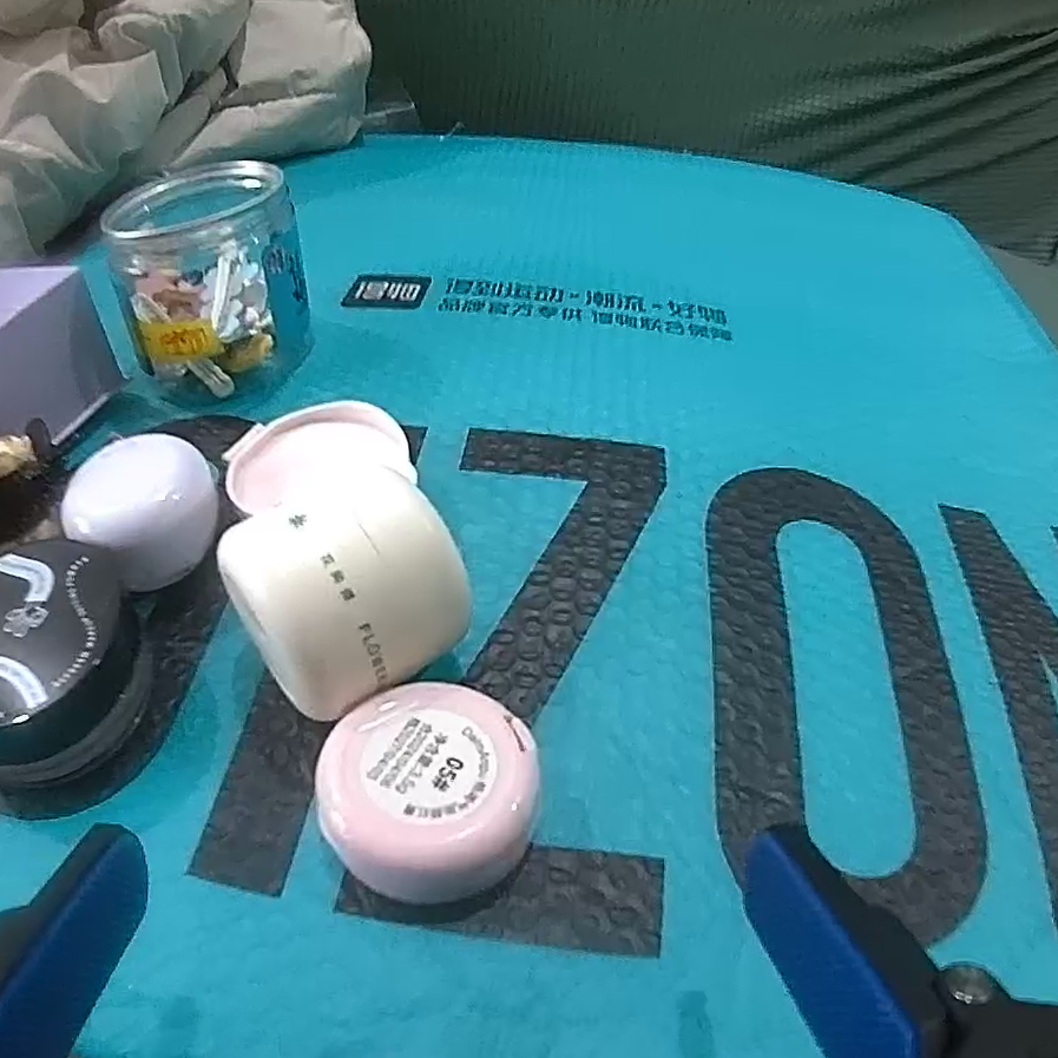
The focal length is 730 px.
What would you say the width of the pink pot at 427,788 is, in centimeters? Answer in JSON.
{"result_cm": 5.0}

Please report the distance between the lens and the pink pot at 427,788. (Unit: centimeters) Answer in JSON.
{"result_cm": 15.6}

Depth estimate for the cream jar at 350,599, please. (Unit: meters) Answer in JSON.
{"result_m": 0.163}

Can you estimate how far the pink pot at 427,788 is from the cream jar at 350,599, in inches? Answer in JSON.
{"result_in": 1.8}

